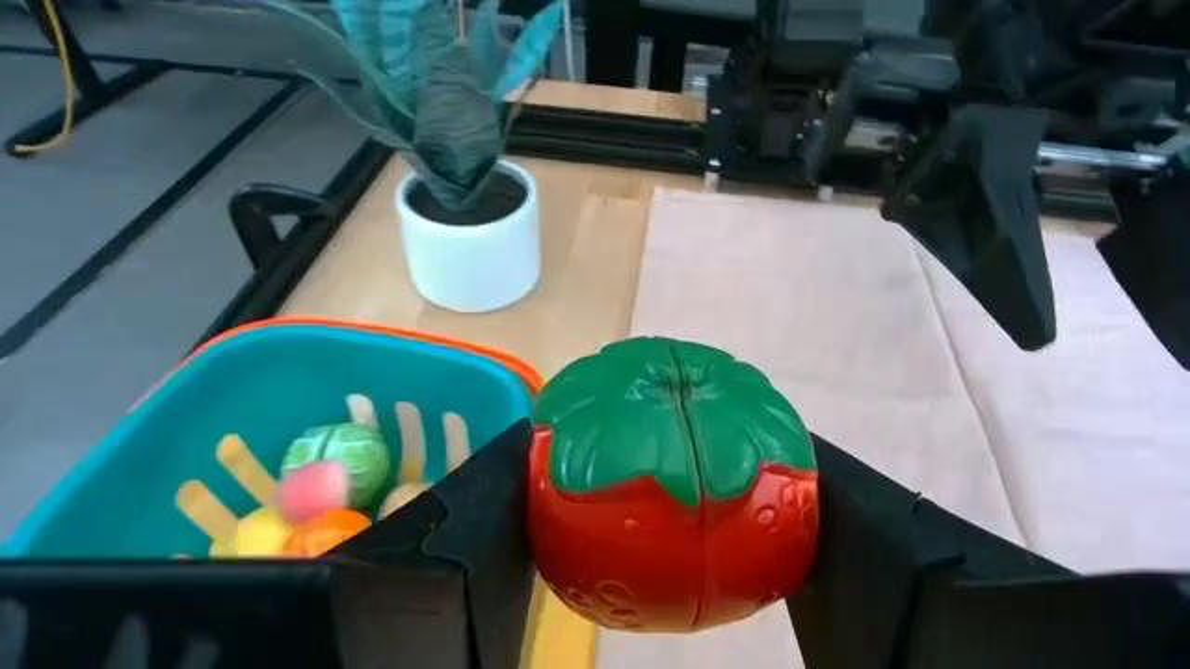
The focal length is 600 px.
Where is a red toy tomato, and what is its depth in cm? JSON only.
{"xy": [674, 487], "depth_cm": 7.4}
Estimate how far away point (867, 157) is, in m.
0.241
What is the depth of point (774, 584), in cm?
7.8
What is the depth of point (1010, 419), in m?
0.390
